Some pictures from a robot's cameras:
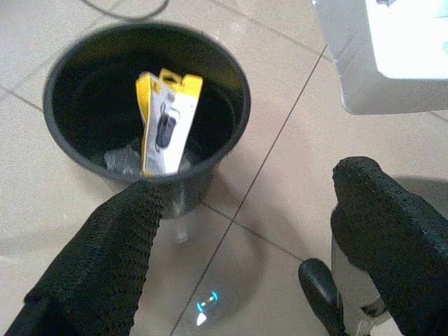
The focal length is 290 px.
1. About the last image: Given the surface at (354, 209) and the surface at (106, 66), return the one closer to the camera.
The surface at (354, 209).
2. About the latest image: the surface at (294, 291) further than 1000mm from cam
No.
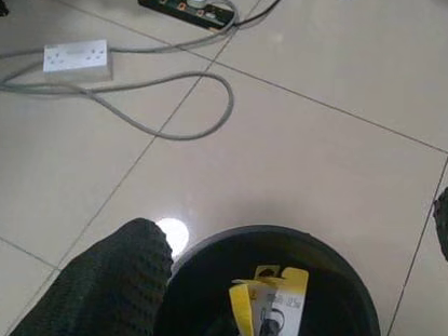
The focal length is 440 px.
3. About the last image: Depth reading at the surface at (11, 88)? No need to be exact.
1003mm.
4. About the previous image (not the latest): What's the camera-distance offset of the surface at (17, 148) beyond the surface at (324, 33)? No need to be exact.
408mm.
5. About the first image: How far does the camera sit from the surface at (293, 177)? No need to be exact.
658mm.
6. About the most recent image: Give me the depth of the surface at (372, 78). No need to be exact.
994mm.
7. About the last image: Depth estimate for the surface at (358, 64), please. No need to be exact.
1017mm.
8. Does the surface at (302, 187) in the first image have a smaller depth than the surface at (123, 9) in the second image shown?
Yes.
